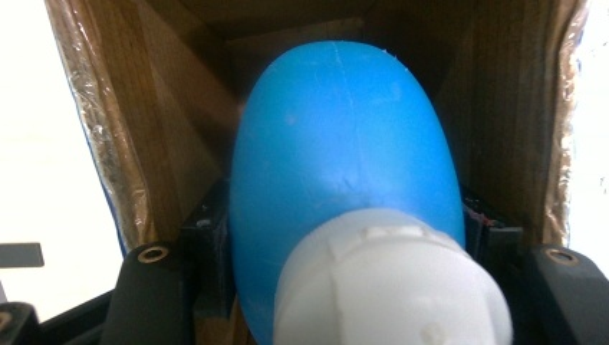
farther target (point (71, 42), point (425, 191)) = point (425, 191)
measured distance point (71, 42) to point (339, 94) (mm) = 56
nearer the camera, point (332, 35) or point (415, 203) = point (415, 203)
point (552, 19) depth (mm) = 60
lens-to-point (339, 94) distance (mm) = 79
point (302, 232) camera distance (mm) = 73
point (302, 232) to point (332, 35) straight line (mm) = 183
